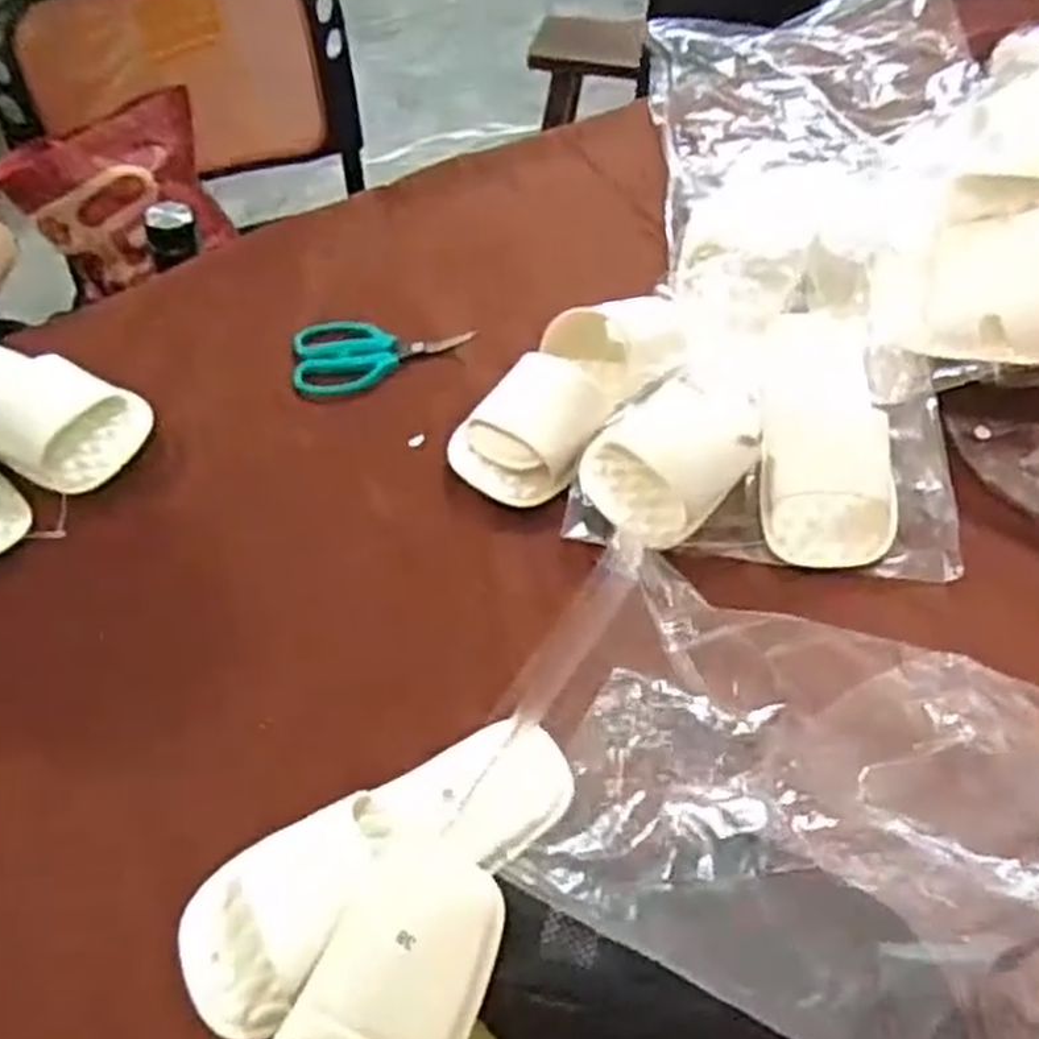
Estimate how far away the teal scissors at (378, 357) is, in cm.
85.4
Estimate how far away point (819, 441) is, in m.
0.760
